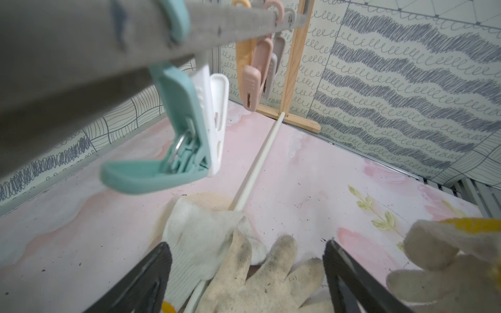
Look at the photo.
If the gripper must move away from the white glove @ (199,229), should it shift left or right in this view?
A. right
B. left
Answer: A.
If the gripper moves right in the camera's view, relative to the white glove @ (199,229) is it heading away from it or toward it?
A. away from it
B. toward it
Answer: A.
